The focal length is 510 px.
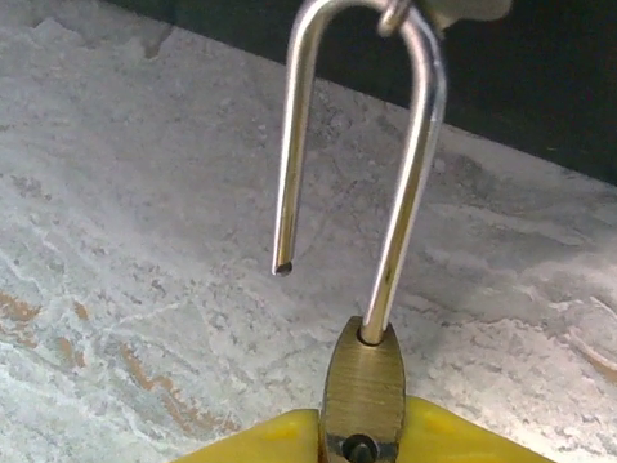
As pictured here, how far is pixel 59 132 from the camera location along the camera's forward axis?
12.6 cm

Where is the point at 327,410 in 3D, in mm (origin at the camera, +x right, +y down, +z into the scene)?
(3, 28, 79)

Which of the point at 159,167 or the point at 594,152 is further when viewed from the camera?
the point at 159,167

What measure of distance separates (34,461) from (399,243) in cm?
10.3

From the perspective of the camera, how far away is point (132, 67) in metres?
0.124

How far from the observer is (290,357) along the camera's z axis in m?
0.111

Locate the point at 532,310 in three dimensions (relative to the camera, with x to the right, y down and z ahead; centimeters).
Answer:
(4.8, 1.7, 10.4)

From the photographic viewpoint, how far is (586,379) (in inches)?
3.96

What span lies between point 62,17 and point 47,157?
0.035 metres

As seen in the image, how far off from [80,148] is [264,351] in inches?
2.57

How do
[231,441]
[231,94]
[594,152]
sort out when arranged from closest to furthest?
[231,441] < [594,152] < [231,94]

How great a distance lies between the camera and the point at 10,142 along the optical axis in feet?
0.418

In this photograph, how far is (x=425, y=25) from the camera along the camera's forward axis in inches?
2.23

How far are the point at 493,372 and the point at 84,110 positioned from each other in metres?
0.112

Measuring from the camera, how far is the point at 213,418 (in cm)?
11.3

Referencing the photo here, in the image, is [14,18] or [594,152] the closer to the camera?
[594,152]

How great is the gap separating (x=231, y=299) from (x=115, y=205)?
36mm

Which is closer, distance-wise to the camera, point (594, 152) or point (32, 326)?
point (594, 152)

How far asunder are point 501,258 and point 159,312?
77 millimetres

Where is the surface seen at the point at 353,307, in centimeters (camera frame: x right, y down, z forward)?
(1.0, 1.7, 11.0)

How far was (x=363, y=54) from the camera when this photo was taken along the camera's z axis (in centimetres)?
10.1

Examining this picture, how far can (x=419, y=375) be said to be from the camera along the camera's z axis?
0.349ft

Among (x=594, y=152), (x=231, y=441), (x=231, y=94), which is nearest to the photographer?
(x=231, y=441)
